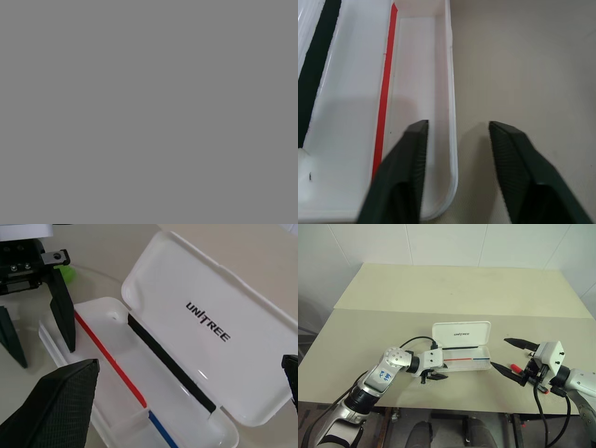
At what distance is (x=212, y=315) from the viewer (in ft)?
0.778

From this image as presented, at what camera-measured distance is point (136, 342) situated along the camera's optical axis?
0.968 feet

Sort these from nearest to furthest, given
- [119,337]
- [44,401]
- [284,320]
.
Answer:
[44,401] → [284,320] → [119,337]

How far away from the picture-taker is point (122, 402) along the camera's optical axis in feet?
0.782

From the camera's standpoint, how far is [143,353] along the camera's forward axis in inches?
11.32

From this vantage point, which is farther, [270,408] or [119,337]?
[119,337]

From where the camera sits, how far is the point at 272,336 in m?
0.208

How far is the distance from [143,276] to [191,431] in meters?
0.153

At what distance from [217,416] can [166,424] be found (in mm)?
50

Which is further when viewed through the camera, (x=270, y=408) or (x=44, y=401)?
(x=270, y=408)

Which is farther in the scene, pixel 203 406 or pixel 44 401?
pixel 203 406

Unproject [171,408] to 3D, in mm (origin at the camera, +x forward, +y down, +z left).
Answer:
(245, 65, -20)

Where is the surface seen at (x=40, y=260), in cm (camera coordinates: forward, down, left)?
(23.9, -6.4, 9.1)

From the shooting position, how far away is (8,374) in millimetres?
235

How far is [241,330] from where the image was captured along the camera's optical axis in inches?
8.77

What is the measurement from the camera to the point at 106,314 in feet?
1.019

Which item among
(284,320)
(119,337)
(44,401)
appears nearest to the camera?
(44,401)

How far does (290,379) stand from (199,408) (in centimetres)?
16.6

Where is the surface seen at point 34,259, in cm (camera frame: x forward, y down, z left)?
(23.5, -6.4, 9.5)

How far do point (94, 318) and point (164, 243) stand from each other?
0.108 m

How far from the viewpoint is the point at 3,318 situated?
0.761ft

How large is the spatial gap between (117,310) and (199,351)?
11.6 cm

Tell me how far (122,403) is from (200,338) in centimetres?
8.9
